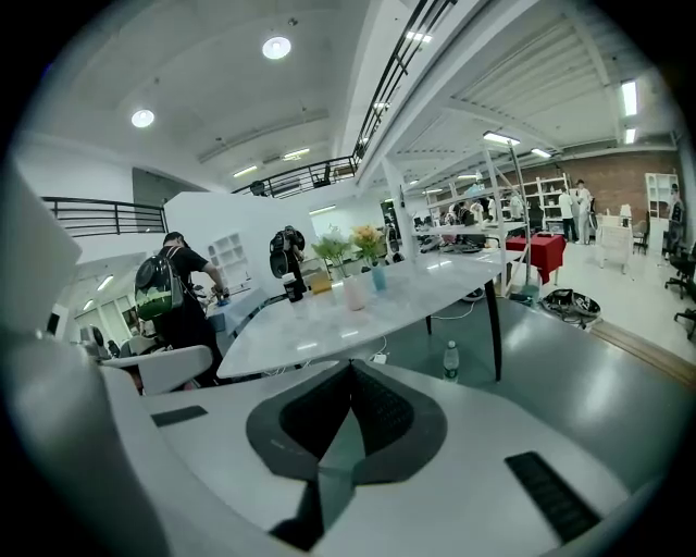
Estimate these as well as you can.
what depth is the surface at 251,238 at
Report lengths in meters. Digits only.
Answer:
3.47
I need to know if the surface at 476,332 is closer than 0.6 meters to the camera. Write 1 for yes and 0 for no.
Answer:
0
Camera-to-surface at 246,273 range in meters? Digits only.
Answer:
3.51
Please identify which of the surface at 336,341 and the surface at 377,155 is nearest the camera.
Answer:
surface at 336,341
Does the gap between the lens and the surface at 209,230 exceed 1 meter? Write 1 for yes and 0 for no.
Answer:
1
